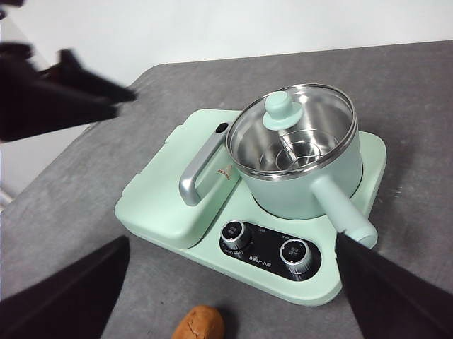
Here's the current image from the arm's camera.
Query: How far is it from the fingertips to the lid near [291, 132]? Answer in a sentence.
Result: It's 285mm.
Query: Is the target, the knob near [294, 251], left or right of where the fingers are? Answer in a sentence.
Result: That's right.
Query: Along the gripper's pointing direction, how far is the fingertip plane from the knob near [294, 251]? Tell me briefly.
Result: Around 193mm to go.
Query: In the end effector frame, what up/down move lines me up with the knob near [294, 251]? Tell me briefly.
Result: 142mm down in the wrist view.
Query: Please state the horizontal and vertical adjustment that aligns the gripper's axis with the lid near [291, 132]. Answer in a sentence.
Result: Shift 72mm right and 27mm down.
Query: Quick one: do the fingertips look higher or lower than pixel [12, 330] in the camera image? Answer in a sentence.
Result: In the camera image, the fingertips appear higher than pixel [12, 330].
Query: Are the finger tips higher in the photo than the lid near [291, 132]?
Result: No.
